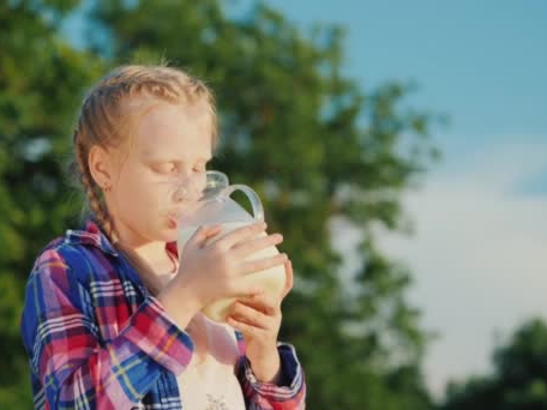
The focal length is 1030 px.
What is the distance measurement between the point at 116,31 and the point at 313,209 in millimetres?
5386

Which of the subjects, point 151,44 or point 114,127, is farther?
point 151,44

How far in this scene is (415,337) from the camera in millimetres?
18268

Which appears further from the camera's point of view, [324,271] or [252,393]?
[324,271]

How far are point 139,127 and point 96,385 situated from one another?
2.10ft

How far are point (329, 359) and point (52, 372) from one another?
15618 mm

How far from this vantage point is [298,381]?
105 inches

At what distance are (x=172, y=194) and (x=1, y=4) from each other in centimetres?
1272

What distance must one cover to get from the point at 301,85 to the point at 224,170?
86.3 inches

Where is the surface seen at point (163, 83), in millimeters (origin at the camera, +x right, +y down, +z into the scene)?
(-273, -303, 2556)

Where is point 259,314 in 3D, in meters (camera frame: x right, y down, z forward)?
(-0.03, 0.26, 2.44)

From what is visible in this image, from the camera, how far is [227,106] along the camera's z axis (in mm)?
18847

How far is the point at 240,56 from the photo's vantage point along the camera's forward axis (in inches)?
751

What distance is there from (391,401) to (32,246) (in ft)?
22.9

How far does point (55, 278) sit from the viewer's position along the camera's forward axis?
7.84 ft

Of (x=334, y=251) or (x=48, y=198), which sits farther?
(x=334, y=251)

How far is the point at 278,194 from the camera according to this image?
62.5 feet

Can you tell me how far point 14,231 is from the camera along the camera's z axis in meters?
14.4

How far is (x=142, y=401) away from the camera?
2352 mm

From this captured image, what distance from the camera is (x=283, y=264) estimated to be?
2361mm

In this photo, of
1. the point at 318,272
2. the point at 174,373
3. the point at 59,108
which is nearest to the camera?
the point at 174,373

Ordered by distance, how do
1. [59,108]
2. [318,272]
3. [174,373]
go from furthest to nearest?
[318,272] > [59,108] > [174,373]

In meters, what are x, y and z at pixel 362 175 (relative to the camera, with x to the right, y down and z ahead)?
(1.72, -0.57, 19.77)
